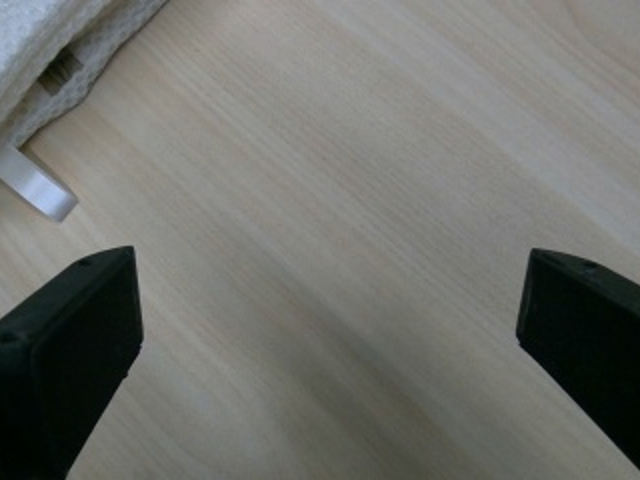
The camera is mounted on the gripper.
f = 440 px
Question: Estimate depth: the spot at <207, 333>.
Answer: Approx. 0.144m.

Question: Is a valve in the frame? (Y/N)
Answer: N.

